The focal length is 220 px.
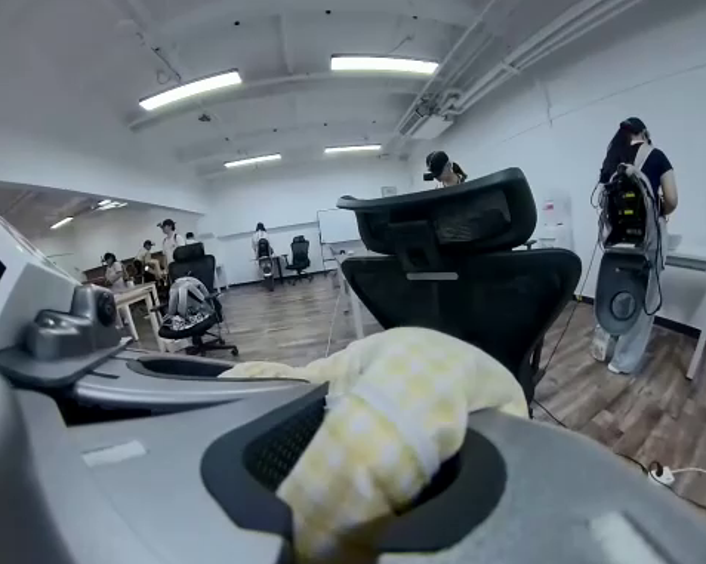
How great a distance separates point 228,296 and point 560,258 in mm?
5398

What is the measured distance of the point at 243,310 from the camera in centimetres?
350.2

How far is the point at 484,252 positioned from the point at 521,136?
3290 millimetres

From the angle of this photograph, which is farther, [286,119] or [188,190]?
[188,190]

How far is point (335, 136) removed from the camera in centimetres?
448.9

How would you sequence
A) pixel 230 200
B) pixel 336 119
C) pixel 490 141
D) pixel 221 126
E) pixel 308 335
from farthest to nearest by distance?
pixel 230 200 > pixel 336 119 > pixel 221 126 > pixel 490 141 > pixel 308 335

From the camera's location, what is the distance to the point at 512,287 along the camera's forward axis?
1.159 ft

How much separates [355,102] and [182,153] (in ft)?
12.521

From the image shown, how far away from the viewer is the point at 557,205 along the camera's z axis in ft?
6.228

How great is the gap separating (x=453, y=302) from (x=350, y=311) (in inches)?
98.27

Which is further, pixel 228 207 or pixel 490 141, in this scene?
pixel 228 207

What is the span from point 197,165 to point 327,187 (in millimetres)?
3212

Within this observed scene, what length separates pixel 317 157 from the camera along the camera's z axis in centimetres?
484.3

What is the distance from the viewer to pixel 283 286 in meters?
5.150

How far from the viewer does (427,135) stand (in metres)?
3.834

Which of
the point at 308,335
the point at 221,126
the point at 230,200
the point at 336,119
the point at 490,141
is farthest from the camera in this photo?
the point at 230,200

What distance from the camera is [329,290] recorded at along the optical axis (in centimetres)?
415.7

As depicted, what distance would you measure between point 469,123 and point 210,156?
516.3 cm

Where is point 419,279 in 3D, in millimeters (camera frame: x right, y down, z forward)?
(120, -5, 393)

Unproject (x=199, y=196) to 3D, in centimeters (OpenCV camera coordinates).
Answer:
(-385.8, -211.3, 475.0)

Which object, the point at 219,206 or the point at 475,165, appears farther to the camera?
the point at 219,206

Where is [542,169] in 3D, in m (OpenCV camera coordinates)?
(2.312, -1.365, 2.035)

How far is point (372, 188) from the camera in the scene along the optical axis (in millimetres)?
5408
